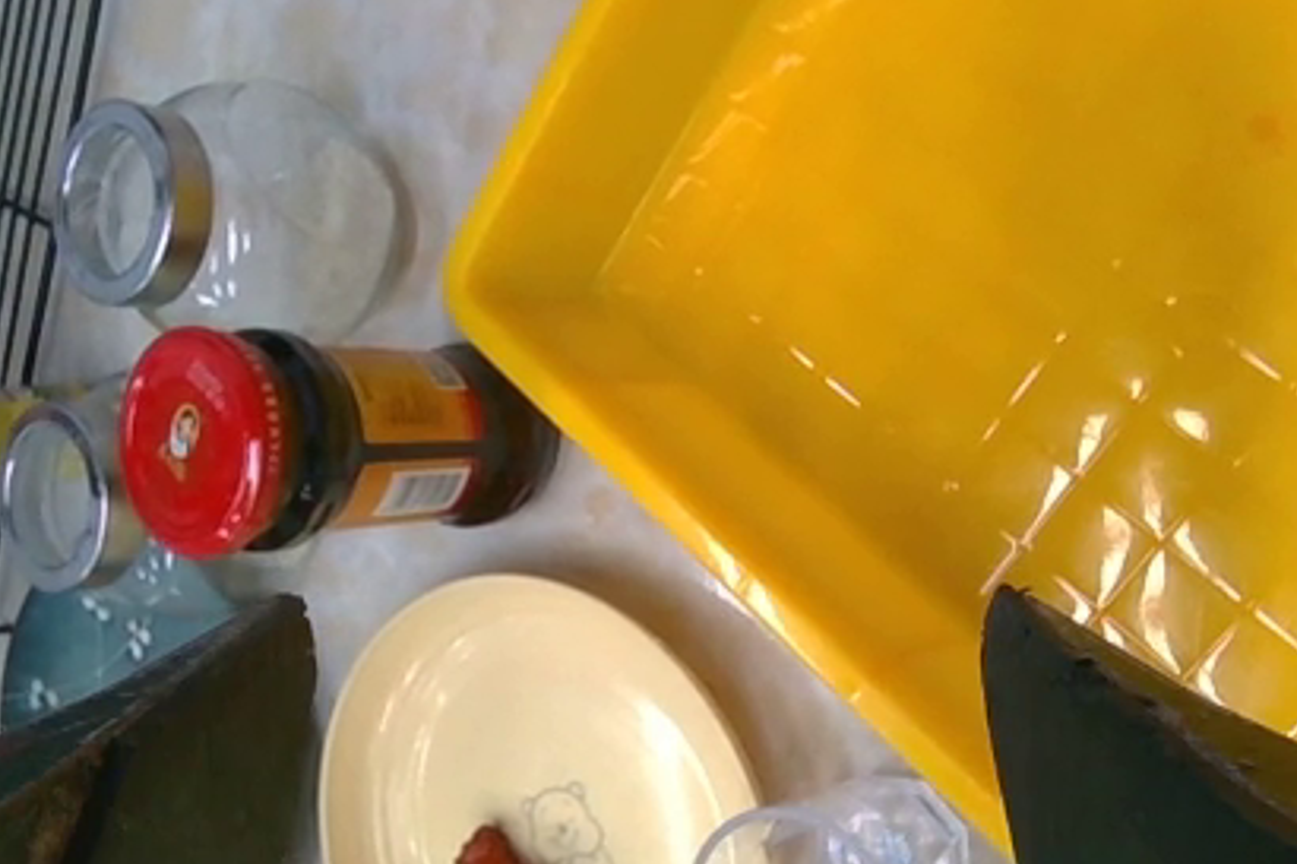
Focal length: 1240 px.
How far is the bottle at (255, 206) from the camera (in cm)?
42.3
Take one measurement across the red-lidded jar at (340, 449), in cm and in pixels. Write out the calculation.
True span ~ 5.3 cm
Opposite edges: (340, 349), (340, 526)
Apparent span = 526 - 349 = 177 px
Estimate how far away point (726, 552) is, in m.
0.337
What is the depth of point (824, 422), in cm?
38.8
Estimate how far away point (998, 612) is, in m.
0.143
